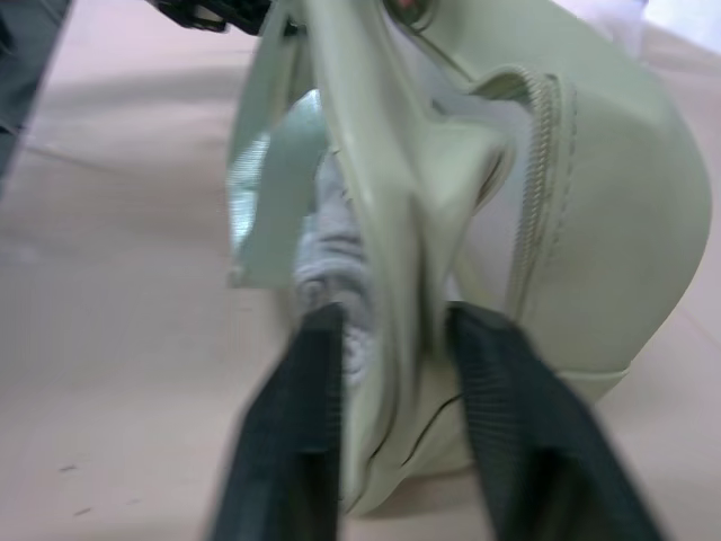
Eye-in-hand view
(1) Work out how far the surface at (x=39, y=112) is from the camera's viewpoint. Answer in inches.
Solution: 14.2
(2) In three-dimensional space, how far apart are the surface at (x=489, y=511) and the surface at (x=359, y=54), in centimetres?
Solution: 9.9
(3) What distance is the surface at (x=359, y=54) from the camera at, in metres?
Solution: 0.106
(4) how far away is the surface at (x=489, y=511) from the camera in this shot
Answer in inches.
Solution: 2.9
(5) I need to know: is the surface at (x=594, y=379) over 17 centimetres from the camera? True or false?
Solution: False.
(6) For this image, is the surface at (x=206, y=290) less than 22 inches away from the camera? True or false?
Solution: True.
